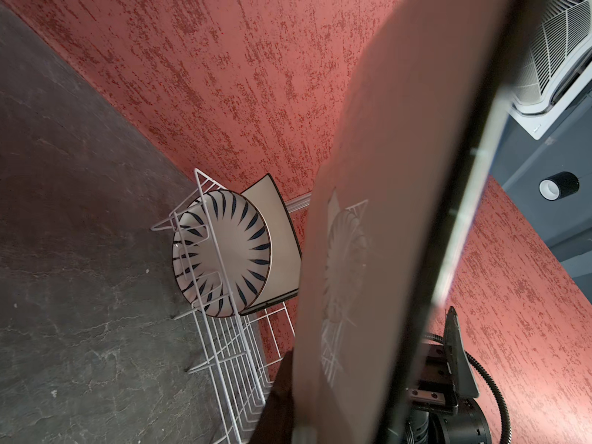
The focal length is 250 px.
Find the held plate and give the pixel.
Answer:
(383,192)

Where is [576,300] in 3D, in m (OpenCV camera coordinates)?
(0.816, 0.212, 0.670)

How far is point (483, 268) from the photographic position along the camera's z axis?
757 millimetres

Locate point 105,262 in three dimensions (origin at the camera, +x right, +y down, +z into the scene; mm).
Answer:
(-243, 48, 339)

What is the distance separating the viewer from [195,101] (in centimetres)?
53.2

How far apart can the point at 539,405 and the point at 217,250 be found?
34.98 inches

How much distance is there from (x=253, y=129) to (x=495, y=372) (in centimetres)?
89.5

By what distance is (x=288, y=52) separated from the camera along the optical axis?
19.46 inches

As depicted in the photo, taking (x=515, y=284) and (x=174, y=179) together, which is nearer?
(x=174, y=179)

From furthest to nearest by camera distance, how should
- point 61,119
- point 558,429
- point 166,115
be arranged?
1. point 558,429
2. point 166,115
3. point 61,119

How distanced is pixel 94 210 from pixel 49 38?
25.7 centimetres

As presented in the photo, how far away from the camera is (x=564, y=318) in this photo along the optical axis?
664mm

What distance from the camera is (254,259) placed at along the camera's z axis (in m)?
0.418

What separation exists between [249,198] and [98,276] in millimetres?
264

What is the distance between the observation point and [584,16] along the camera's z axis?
128.6 centimetres

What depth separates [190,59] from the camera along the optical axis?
1.518ft

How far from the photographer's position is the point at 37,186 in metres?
0.292

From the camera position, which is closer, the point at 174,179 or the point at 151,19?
the point at 151,19

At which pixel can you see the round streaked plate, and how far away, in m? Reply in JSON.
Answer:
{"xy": [226, 252], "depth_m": 0.439}
